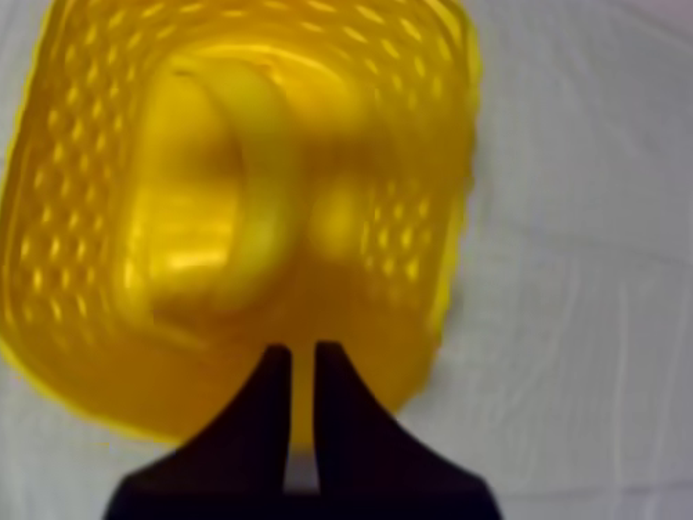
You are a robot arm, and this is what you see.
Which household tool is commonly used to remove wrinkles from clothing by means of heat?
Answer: A clothes iron
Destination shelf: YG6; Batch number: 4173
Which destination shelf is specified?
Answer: YG6
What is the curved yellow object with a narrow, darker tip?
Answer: A banana
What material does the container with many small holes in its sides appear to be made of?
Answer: Plastic
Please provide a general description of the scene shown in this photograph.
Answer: The photograph shows a yellow basket with perforated sides, viewed from above, with a banana lying inside it. The basket rests on a pale, slightly wrinkled surface. Two dark gripper fingers extend into view from the bottom edge, and the image is somewhat blurred.
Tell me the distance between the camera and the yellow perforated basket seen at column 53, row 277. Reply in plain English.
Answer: That's 0.217 m.
